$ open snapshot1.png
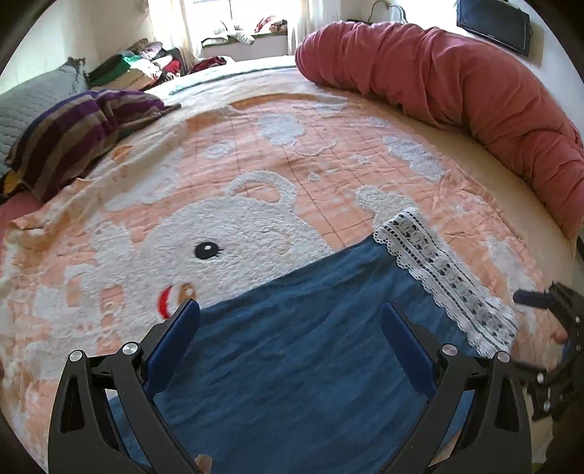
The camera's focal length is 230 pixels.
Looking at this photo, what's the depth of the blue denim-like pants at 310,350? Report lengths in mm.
I'd estimate 165 mm.
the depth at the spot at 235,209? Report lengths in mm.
The spot at 235,209 sits about 288 mm away.
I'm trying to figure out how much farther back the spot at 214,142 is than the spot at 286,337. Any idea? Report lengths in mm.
by 233 mm
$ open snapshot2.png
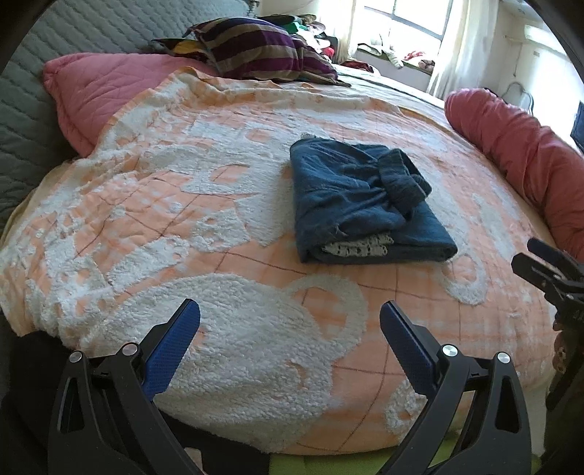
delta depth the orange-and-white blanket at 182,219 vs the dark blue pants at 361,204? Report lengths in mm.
That's about 37 mm.
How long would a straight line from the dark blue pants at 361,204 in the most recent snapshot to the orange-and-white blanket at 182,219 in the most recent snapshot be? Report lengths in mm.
roughly 181 mm
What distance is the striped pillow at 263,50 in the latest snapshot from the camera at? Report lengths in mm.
I'd estimate 500 mm.
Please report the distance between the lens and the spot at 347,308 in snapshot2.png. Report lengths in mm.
175 mm.
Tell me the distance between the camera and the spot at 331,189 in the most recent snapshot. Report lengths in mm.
I'd estimate 204 mm.
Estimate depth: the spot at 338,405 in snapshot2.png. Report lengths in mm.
The camera is 126 mm from the spot at 338,405 in snapshot2.png.
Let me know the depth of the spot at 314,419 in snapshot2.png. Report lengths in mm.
Approximately 121 mm.
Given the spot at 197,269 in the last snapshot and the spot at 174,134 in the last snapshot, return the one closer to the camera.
The spot at 197,269 in the last snapshot is closer to the camera.
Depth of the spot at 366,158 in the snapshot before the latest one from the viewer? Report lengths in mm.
The depth is 347 mm.
